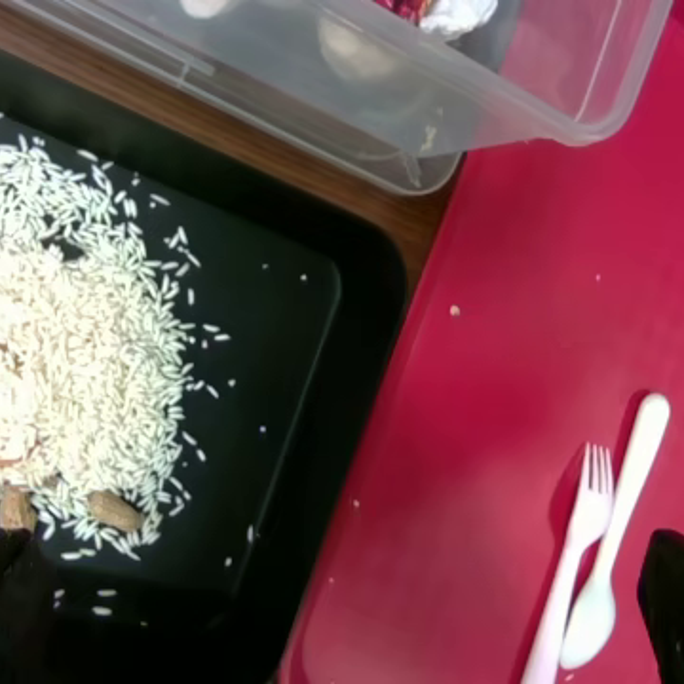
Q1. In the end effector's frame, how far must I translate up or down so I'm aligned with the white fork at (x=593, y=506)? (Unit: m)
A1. 0.150 metres down

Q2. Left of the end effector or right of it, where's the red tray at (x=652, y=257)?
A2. right

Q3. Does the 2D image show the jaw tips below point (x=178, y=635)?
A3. no

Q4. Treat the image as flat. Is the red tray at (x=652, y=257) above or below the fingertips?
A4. above

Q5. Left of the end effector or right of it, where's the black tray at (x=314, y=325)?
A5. left

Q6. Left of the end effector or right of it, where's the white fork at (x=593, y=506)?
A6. right

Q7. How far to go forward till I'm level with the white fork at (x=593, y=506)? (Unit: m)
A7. 0.186 metres

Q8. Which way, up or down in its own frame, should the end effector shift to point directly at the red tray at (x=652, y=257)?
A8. down

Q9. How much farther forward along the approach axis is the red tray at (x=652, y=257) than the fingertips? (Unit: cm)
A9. 24.9 centimetres

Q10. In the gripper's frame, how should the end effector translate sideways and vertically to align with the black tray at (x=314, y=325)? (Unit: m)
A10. 0.013 metres left, 0.034 metres down

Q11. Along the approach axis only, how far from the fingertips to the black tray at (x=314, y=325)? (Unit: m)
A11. 0.164 metres

